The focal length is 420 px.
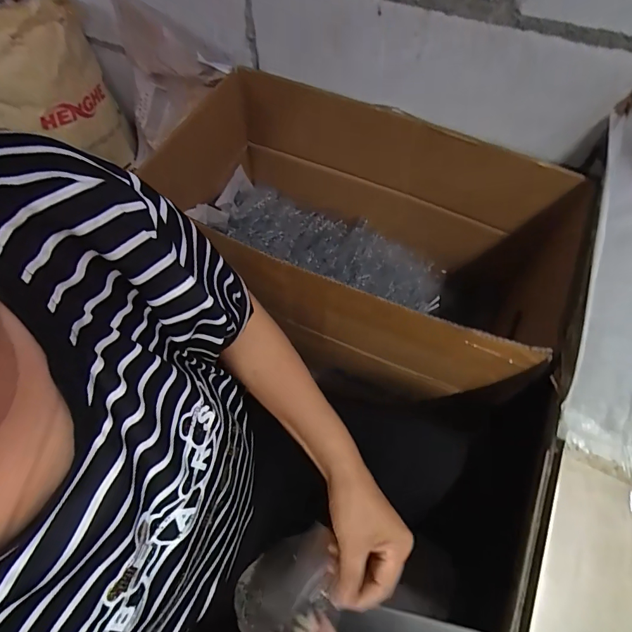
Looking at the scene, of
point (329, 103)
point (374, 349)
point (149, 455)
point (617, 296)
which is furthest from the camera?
point (329, 103)

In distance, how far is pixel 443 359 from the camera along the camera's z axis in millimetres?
552

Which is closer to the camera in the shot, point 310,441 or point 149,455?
point 149,455

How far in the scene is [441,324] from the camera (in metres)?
0.49

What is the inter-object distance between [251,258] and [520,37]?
49.2 centimetres

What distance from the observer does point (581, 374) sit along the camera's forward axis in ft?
1.43

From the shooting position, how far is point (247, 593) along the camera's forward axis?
36.62 inches

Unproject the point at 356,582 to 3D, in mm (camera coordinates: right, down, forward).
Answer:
(36, 238, 372)

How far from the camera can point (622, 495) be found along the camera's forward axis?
1.246ft

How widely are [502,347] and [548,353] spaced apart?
0.05 metres

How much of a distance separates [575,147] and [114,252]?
78.7 centimetres

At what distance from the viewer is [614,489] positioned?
38.3 cm

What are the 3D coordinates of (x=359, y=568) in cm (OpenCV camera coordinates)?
(3.9, 22.6, 37.3)

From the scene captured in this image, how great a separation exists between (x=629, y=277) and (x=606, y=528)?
0.28 meters

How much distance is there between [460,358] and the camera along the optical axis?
53.5 centimetres

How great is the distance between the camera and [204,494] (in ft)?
1.07

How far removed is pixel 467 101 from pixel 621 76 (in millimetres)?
228

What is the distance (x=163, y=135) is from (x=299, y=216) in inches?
14.51

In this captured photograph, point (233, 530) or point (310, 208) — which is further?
point (310, 208)

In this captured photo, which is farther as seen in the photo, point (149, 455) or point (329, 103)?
point (329, 103)

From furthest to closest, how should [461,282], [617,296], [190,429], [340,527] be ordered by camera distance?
[461,282] → [617,296] → [340,527] → [190,429]

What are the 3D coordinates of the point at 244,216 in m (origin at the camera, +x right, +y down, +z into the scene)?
(-0.146, -0.204, 0.855)

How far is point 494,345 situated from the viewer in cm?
49.2
